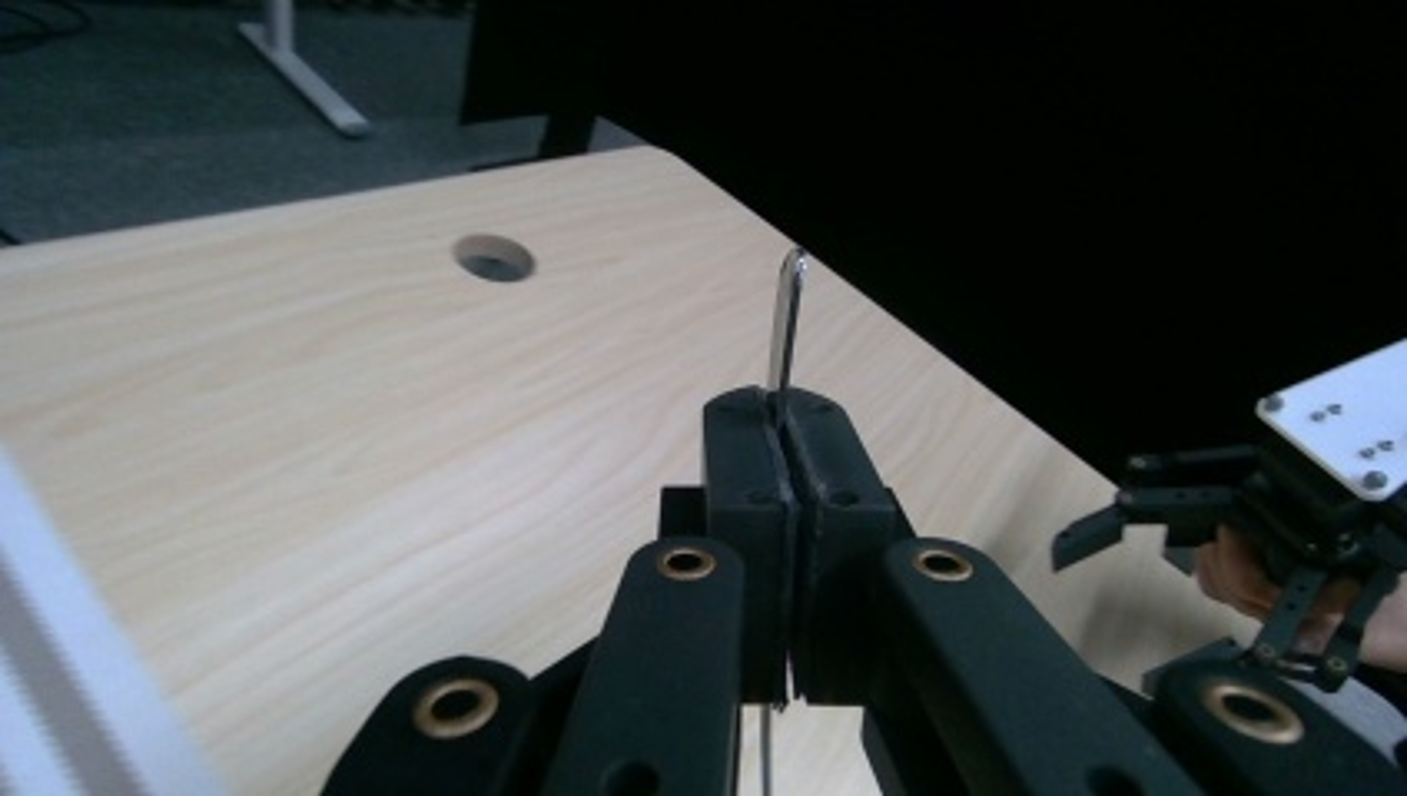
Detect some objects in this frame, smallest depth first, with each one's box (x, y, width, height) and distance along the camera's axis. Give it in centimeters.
- white plastic strip: [0, 448, 226, 348], 22.0 cm
- white metal table leg: [239, 0, 133, 136], 174.5 cm

